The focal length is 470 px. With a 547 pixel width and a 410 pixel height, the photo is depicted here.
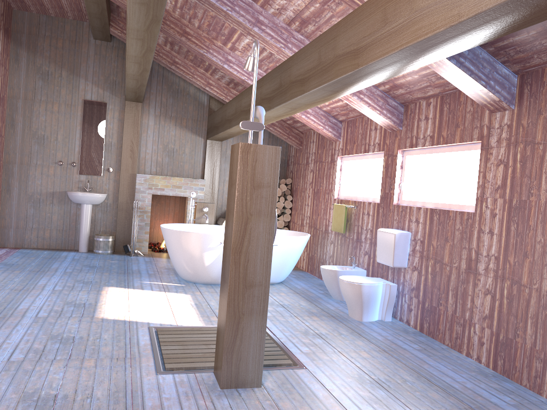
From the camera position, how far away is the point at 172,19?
5748mm

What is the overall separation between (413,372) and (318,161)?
426cm

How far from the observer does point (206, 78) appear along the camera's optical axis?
7.42m

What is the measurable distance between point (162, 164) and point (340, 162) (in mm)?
3138

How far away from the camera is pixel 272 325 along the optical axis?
14.0 feet

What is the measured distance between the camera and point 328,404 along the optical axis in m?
2.74

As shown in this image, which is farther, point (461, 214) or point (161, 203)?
point (161, 203)

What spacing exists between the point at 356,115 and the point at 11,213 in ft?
17.8

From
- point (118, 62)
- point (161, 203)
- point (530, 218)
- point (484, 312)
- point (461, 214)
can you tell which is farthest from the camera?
point (161, 203)

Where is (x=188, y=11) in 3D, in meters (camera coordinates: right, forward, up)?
(-0.98, 5.47, 2.24)

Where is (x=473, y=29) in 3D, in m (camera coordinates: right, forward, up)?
(0.87, 2.05, 0.76)

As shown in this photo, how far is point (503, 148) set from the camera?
3.60 meters

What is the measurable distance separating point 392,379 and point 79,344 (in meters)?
2.21

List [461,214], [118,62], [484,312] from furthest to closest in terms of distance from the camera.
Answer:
1. [118,62]
2. [461,214]
3. [484,312]

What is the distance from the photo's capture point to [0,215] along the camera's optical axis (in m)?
7.29

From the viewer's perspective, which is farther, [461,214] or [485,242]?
[461,214]

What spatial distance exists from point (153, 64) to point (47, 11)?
5.53ft

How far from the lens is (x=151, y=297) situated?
4915 millimetres

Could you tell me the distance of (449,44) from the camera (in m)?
2.27

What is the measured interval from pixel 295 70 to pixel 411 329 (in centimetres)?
263

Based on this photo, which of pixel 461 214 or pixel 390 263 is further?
pixel 390 263

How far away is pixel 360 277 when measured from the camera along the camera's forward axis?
4828mm

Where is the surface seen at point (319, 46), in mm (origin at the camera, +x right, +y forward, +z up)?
(339, 3473, 1161)
